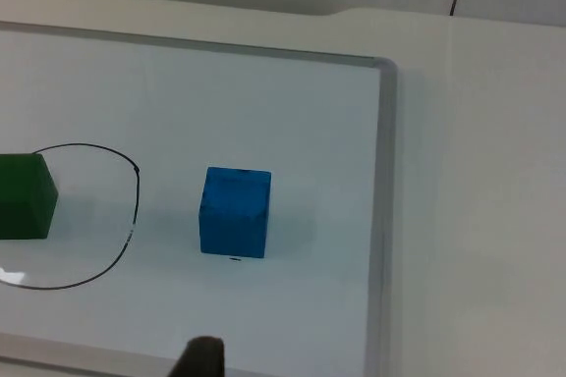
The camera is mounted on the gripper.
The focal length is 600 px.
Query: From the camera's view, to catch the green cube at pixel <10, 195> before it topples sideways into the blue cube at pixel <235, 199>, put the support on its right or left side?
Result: Right.
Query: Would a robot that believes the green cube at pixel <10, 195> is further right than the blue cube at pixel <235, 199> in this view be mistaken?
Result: Yes.
